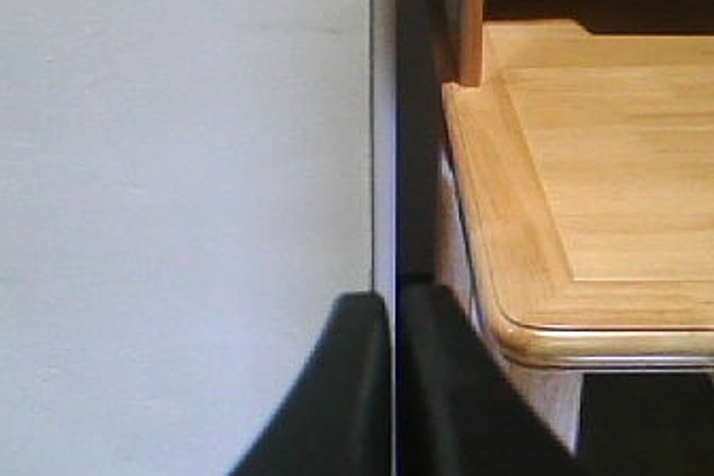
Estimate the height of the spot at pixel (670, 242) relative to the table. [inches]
Its height is 0.0 in.
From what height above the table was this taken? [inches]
The camera is at 11.7 in.
